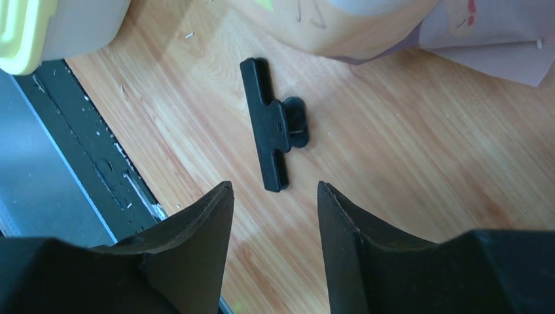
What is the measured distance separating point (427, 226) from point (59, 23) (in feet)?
0.996

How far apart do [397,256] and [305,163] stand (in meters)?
0.159

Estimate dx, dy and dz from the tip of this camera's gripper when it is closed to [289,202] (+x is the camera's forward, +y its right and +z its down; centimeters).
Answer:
(7.4, 1.8, 1.9)

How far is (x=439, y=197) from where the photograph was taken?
0.167 meters

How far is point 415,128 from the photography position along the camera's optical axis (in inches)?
6.48

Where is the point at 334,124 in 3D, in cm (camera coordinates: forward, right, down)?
(18.9, 4.0, -2.1)

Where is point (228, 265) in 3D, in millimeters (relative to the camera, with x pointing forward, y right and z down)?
(282, -47, 110)

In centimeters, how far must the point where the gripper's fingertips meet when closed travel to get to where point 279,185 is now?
6.5

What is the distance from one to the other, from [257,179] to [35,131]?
15.93 inches

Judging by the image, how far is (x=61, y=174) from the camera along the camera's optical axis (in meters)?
0.417

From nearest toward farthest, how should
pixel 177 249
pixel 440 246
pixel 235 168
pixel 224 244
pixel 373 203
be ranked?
pixel 440 246
pixel 177 249
pixel 224 244
pixel 373 203
pixel 235 168

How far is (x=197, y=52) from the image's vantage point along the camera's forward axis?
0.233 meters

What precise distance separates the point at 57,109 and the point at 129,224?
0.184 metres

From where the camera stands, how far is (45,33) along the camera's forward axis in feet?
0.653

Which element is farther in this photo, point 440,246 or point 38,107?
point 38,107

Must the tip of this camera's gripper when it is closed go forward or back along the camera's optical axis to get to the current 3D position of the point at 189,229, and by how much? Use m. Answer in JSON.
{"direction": "back", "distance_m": 0.065}

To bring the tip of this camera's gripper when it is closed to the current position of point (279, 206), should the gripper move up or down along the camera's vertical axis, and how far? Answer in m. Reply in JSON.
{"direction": "down", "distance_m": 0.024}

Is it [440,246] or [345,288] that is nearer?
[440,246]

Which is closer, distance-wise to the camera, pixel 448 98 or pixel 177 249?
pixel 177 249

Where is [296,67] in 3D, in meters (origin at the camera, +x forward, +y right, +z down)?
(0.192, 0.015, -0.060)

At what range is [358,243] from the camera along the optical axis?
0.073m

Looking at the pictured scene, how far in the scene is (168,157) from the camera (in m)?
0.287

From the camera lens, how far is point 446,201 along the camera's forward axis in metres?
0.165

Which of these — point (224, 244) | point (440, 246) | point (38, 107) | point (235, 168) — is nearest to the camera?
point (440, 246)

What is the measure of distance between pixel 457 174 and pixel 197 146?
0.670 ft

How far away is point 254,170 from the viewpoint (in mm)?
233

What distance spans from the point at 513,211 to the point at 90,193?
0.447 metres
